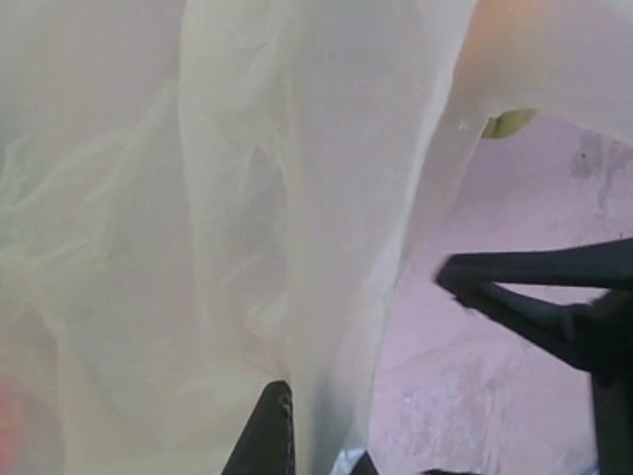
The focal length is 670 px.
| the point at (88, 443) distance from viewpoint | 277 mm |
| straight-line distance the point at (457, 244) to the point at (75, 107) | 273 mm |
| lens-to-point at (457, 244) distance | 456 mm |
